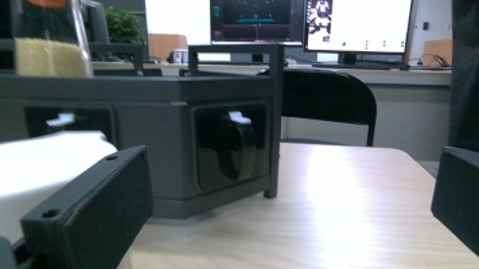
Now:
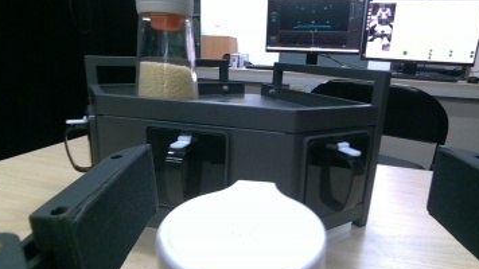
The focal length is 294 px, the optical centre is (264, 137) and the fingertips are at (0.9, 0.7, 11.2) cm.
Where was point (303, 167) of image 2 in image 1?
[192, 138]
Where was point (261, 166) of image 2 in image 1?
[149, 138]
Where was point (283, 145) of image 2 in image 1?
[169, 116]
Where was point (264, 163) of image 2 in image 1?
[151, 135]
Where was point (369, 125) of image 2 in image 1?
[266, 96]
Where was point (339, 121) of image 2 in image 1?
[230, 92]
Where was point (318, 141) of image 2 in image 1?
[206, 111]
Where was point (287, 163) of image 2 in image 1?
[175, 134]
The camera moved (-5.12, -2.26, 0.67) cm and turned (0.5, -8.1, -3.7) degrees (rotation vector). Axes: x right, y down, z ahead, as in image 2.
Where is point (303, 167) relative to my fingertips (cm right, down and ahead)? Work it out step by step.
In image 1: (192, 138)
Lens distortion: small
With the camera's turn undone = (192, 138) rotated by (-0.5, 8.1, 3.7) degrees = (235, 137)
Shift in x = 235 − 303 = -68 px
Pixels from centre = 235 − 264 = -29 px
Depth = (focal length × move right − pixels from centre × move ahead) / shift = (294 × (-5.12) − (-29) × 0.67) / (-68) = (-1505.28 − (-19.43)) / (-68) = -1485.85 / (-68) = 21.9 cm
Right of the camera = (x − centre x) × depth / focal length = (303 − 264) × 21.9 / 294 = 2.9 cm
Down from the camera = (y − centre y) × depth / focal length = (167 − 137) × 21.9 / 294 = 2.2 cm
Offset = (right, down, depth) − fingertips = (2.9, 2.2, 21.9) − (0.9, 0.7, 11.2) = (2.0, 1.5, 10.7) cm
Would closing now pinch that exact spot? no
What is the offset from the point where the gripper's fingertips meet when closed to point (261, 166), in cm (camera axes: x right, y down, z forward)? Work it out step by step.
In image 1: (149, 138)
Lens distortion: small
With the camera's turn undone = (149, 138) rotated by (-0.5, 8.1, 3.7) degrees = (195, 135)
Shift in x = 195 − 261 = -66 px
Pixels from centre = 195 − 264 = -69 px
Depth = (focal length × move right − pixels from centre × move ahead) / shift = (294 × (-5.12) − (-69) × 0.67) / (-66) = (-1505.28 − (-46.23)) / (-66) = -1459.05 / (-66) = 22.1 cm
Right of the camera = (x − centre x) × depth / focal length = (261 − 264) × 22.1 / 294 = -0.2 cm
Down from the camera = (y − centre y) × depth / focal length = (166 − 137) × 22.1 / 294 = 2.2 cm
Offset = (right, down, depth) − fingertips = (-0.2, 2.2, 22.1) − (0.9, 0.7, 11.2) = (-1.1, 1.5, 10.9) cm
Would closing now pinch that exact spot? no
